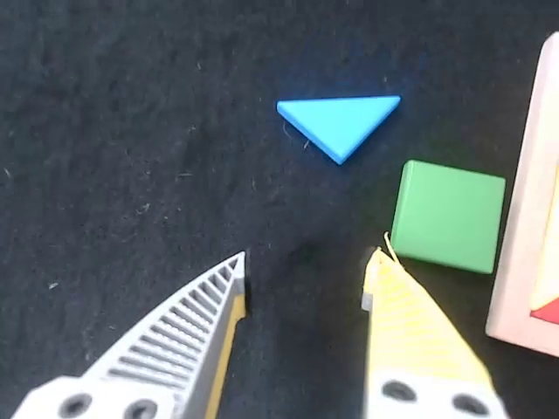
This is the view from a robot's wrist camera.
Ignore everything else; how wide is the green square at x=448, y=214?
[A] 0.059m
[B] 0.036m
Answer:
[B]
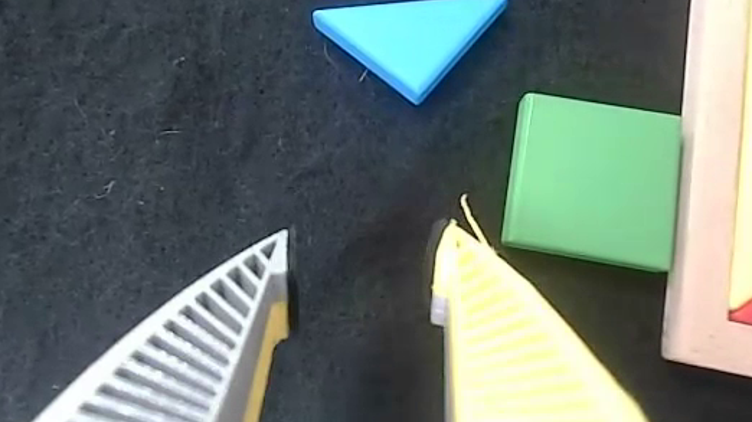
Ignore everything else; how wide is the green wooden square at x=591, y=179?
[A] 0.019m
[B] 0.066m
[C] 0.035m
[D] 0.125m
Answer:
[C]
